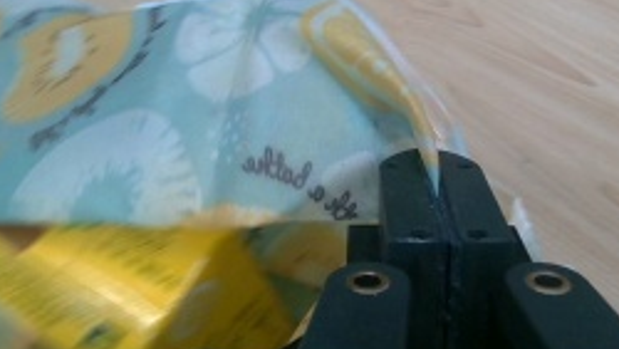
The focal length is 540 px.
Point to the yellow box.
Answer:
(102, 298)

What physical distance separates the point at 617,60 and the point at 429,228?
249 mm

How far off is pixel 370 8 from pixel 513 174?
0.138m

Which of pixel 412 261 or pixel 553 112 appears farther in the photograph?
pixel 553 112

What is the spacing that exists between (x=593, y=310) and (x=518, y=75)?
0.237 m

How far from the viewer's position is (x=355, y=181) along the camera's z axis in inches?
4.80

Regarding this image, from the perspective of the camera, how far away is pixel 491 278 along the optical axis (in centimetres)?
7.7

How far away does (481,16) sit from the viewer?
302 mm

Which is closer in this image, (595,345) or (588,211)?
(595,345)

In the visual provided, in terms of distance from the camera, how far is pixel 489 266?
7.7 cm

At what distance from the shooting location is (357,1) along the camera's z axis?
0.324m

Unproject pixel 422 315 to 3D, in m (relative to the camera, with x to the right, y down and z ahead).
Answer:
(0.017, 0.021, 0.079)

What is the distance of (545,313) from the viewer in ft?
0.202

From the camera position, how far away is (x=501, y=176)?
24.4 centimetres

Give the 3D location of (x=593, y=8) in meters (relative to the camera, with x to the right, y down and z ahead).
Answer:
(0.165, -0.097, 0.292)

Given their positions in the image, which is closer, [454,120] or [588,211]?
[588,211]

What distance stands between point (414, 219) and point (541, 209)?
0.172 metres

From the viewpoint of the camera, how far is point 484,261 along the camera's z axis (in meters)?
0.077
